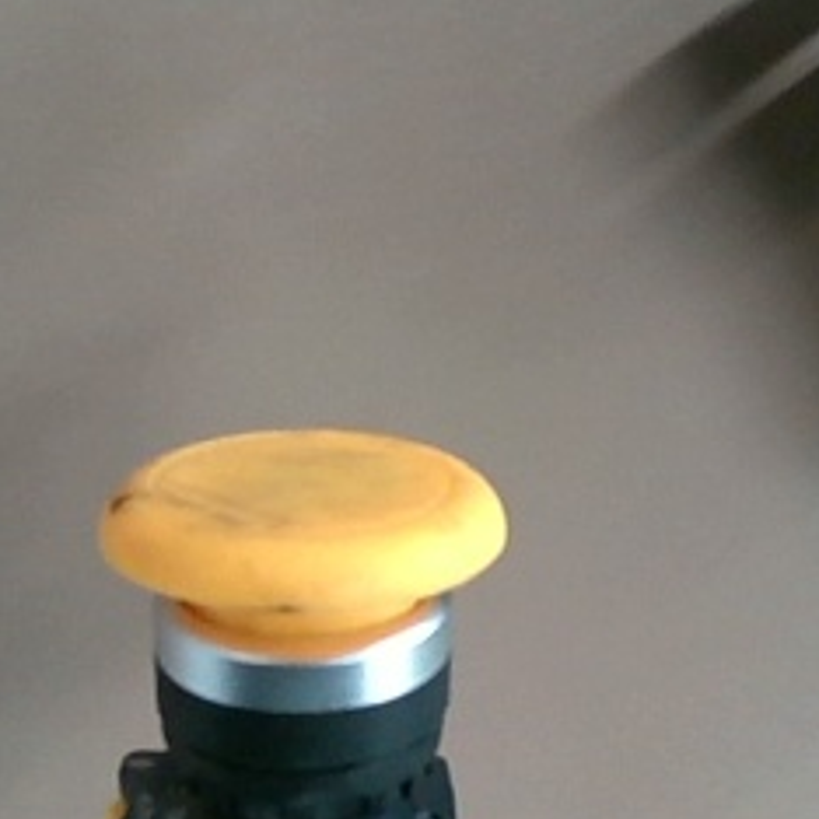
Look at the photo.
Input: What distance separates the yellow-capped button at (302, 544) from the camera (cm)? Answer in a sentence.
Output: The yellow-capped button at (302, 544) lies at roughly 11.7 cm from the camera.
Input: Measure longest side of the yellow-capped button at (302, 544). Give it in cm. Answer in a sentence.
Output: The longest measurement of the yellow-capped button at (302, 544) is around 3.7 cm.
